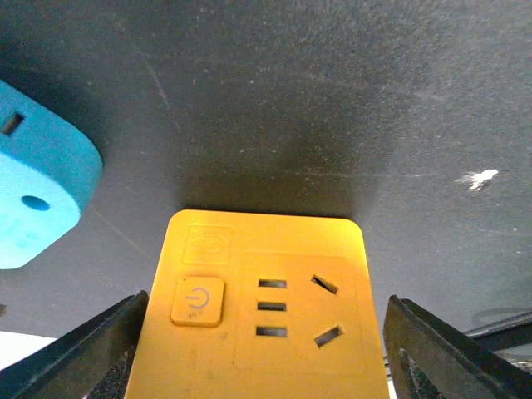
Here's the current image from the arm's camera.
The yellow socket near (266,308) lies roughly 15 mm from the fingertips.
